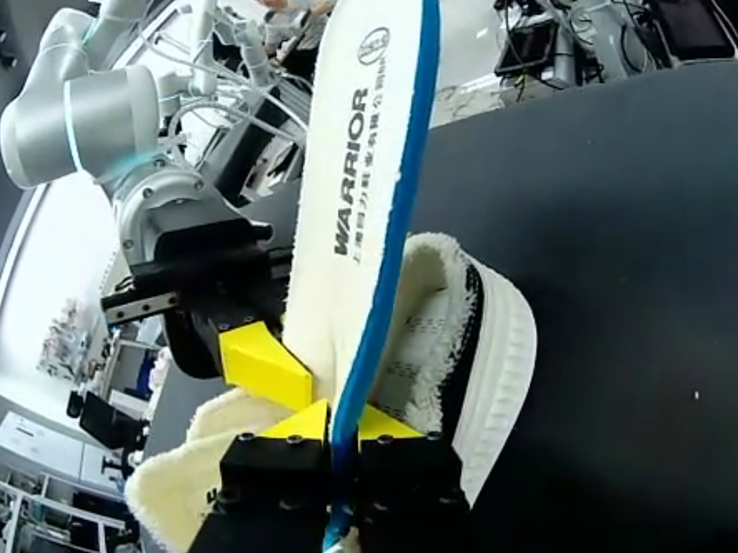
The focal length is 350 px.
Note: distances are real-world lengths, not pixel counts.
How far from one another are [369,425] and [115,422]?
11.092 ft

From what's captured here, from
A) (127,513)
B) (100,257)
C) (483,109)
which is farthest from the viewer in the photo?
(100,257)

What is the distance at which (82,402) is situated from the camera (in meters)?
2.384

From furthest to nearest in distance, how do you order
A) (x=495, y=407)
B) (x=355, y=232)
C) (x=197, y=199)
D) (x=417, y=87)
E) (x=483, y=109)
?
(x=483, y=109), (x=197, y=199), (x=495, y=407), (x=355, y=232), (x=417, y=87)

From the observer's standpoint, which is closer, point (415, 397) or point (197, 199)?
point (415, 397)

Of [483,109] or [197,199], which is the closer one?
[197,199]

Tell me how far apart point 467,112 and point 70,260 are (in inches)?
170.53

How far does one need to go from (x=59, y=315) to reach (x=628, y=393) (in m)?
4.787

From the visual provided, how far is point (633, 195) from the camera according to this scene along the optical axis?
126 millimetres

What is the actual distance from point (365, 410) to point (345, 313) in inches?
1.33

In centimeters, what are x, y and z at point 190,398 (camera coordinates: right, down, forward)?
(-25.4, 17.7, 43.9)

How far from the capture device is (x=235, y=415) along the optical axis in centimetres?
12.9

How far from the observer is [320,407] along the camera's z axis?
0.355ft

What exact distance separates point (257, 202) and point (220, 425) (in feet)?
1.600

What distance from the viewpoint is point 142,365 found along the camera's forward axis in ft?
10.751

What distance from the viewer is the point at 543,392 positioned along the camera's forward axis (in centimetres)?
12.9

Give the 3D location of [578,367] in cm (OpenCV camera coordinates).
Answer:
(8.6, 3.6, 12.2)

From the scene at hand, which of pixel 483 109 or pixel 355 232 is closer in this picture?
pixel 355 232

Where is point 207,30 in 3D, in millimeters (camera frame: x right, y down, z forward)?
(-613, -973, 1028)

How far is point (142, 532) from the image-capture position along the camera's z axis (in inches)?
16.66

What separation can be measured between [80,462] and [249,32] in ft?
13.791

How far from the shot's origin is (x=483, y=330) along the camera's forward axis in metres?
0.121

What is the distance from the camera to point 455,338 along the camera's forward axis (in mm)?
124
